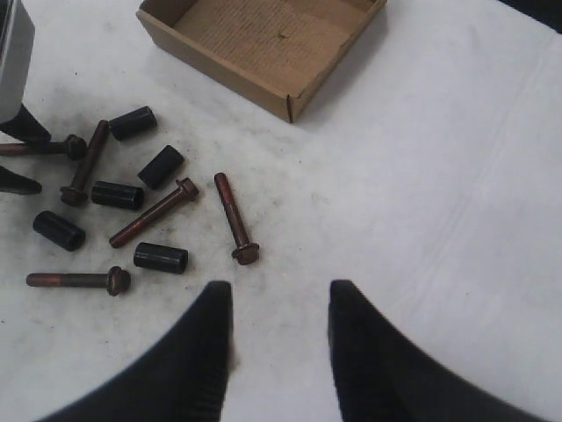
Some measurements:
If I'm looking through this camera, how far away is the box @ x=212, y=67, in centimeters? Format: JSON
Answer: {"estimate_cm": 34.9}
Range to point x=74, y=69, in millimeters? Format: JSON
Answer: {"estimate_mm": 385}
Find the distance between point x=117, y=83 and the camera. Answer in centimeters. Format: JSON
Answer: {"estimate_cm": 37.8}
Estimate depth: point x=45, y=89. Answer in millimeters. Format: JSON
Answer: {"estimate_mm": 380}
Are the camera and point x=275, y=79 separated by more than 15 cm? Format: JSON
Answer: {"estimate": true}
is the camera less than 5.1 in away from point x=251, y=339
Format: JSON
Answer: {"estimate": false}
